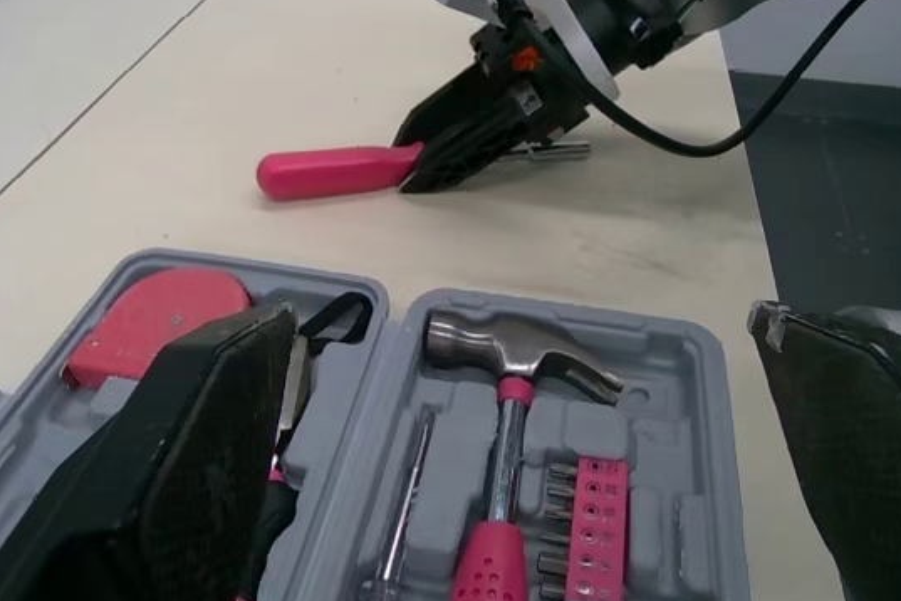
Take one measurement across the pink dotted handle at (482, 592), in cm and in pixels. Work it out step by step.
Real span ~ 2.1 cm
Opposite edges: (453, 589), (526, 597)
Span in pixels = sqrt((526 - 453)**2 + (597 - 589)**2) = 73 px
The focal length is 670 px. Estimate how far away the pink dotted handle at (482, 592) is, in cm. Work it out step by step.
Distance from the camera = focal length * real span / span in pixels = 670 * 2.1 / 73 = 19.3 cm
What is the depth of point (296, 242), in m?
0.315
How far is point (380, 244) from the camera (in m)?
0.314
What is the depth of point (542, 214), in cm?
32.6
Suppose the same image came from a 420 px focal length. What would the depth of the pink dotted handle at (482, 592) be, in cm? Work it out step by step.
Distance from the camera = focal length * real span / span in pixels = 420 * 2.1 / 73 = 12.1 cm
